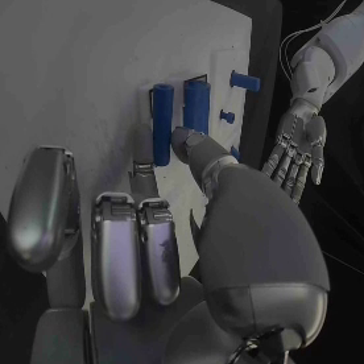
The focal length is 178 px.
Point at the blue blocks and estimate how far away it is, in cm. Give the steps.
Position in the image: (195, 105)
Edges: (183, 105), (208, 105)
Size in the image = 208 - 183 = 25 px
Actual size ≈ 2.5 cm
Distance = focal length · actual size / size in the image = 178 · 2.5 / 25 = 17.8 cm
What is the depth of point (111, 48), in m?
0.110
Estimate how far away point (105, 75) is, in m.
0.113
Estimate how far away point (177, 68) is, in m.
0.170
